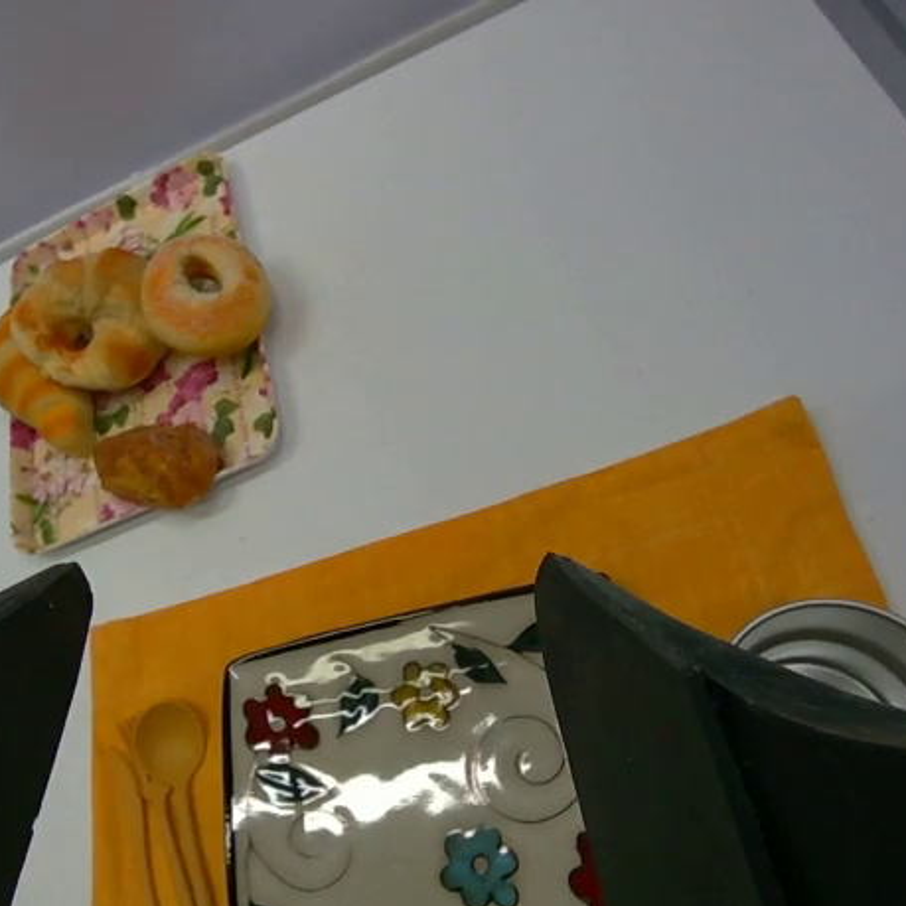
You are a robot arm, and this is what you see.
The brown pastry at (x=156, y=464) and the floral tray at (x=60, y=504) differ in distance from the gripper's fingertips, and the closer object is the brown pastry.
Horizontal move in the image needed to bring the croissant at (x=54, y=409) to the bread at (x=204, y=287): right.
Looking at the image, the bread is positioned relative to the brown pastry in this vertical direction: up.
